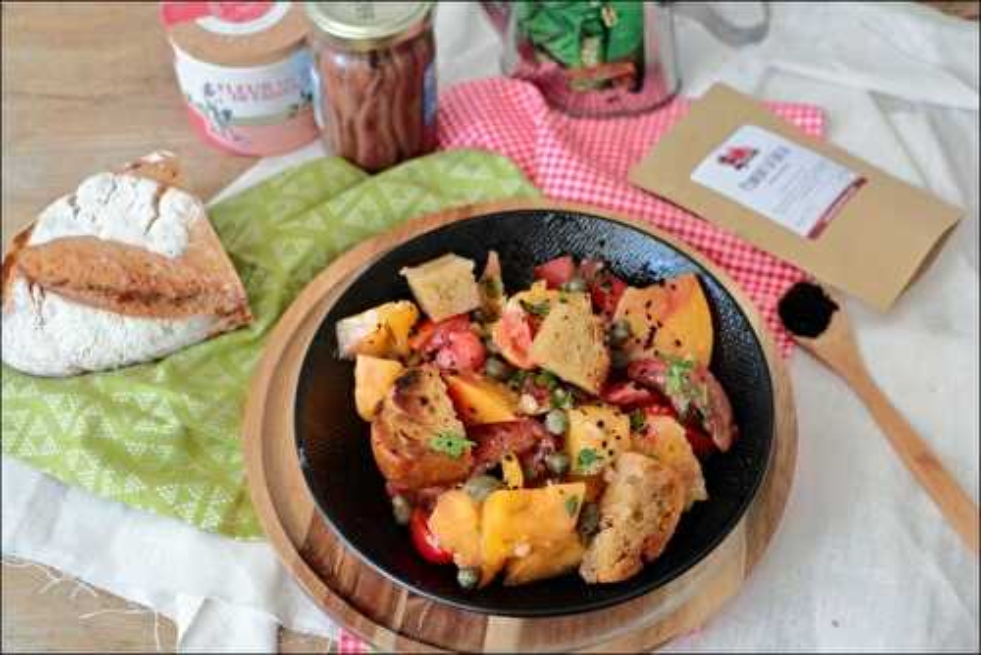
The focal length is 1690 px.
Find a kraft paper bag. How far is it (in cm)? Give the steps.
Location: (795, 195)
Edge pixels: (666, 136), (929, 257)
Size in the image = sqrt((929 - 666)**2 + (257 - 136)**2) = 289 px
Actual size ~ 17.3 cm
Depth = focal length * actual size / size in the image = 1690 * 17.3 / 289 = 101.2 cm
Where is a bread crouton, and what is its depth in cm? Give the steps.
Location: (632, 518)
Edge pixels: (603, 581), (658, 463)
Size in the image = sqrt((658 - 603)**2 + (581 - 463)**2) = 130 px
Actual size ~ 6.2 cm
Depth = focal length * actual size / size in the image = 1690 * 6.2 / 130 = 80.6 cm
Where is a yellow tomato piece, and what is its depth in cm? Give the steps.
Location: (526, 522)
Edge pixels: (481, 550), (585, 487)
Size in the image = sqrt((585 - 481)**2 + (550 - 487)**2) = 122 px
Actual size ~ 5.7 cm
Depth = focal length * actual size / size in the image = 1690 * 5.7 / 122 = 79.0 cm
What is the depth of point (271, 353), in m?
0.935
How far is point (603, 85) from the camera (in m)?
1.091
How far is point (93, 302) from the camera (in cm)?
93.1
